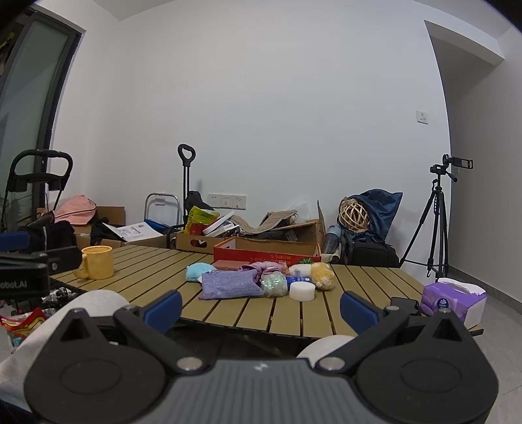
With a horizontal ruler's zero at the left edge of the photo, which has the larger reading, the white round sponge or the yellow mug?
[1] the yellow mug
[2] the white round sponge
[2]
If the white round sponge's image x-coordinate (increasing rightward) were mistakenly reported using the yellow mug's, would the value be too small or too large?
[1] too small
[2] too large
[1]
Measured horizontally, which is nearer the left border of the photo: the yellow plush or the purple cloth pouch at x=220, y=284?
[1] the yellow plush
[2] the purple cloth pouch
[2]
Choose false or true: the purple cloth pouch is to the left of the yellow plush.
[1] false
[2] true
[2]
